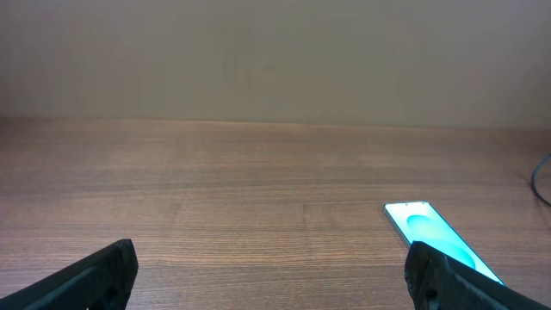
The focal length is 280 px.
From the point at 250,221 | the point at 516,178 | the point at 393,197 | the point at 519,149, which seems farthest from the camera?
the point at 519,149

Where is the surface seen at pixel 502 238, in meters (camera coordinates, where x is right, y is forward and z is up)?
(0.288, 0.351, -0.105)

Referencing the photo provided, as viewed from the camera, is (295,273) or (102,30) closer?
(295,273)

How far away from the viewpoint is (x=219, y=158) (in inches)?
18.95

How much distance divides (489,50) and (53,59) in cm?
88.5

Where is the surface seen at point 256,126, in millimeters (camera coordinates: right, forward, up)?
(-42, 610, 65)

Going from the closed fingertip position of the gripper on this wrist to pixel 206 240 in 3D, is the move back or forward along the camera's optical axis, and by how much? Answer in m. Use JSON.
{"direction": "forward", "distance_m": 0.226}

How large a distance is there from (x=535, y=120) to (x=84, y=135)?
101.5cm

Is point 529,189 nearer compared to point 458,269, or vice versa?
point 458,269

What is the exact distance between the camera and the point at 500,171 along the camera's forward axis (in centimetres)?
49.9

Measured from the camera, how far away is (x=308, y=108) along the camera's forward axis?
0.623 meters

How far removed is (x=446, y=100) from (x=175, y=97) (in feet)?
1.989

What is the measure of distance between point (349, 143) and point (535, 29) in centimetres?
45.2

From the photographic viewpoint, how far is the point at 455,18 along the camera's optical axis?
0.548 meters

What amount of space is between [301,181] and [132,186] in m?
0.250

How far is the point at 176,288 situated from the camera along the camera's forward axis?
0.267m

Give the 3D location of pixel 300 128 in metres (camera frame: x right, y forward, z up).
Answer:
(0.054, 0.609, 0.060)

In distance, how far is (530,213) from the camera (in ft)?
1.306

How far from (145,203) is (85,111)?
0.359m

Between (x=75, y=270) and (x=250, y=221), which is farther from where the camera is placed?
(x=250, y=221)

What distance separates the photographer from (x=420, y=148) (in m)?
0.559

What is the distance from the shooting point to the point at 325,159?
49.9cm

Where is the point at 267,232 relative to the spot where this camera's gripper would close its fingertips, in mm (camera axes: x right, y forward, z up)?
(-10, 243, -59)

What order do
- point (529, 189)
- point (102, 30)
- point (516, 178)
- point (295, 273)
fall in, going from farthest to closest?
point (102, 30)
point (516, 178)
point (529, 189)
point (295, 273)

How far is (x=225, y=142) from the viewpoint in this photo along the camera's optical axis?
0.533 metres

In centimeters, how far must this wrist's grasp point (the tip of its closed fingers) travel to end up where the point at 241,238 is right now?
24.4

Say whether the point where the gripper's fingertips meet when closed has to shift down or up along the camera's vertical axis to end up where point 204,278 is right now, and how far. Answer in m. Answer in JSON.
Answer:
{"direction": "down", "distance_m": 0.089}
